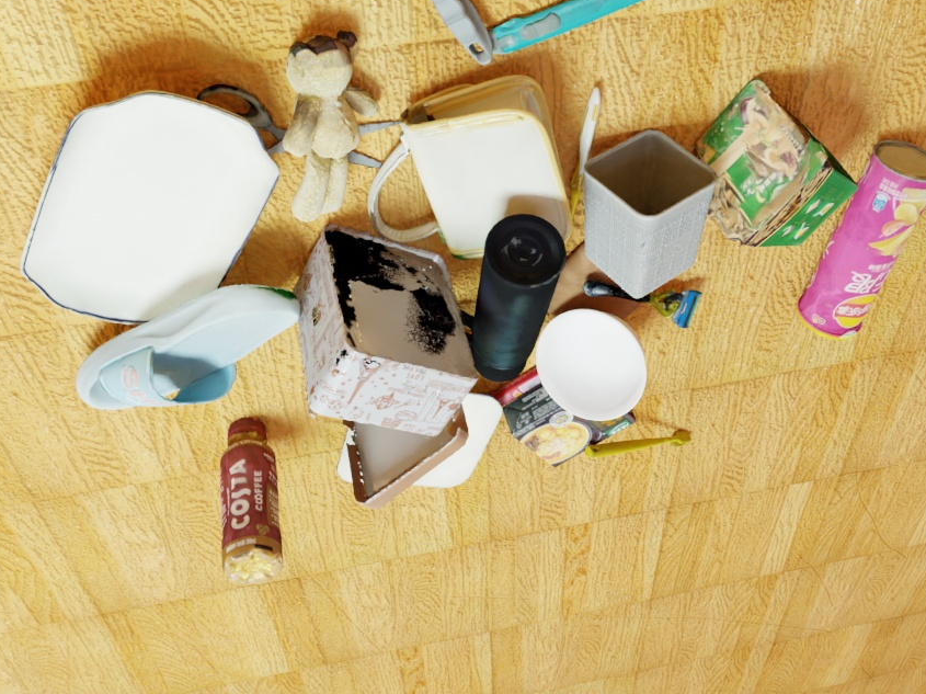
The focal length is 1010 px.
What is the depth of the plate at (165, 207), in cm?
82.0
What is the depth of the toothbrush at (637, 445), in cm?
118.7
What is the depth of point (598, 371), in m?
1.00
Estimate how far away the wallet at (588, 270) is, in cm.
102.5
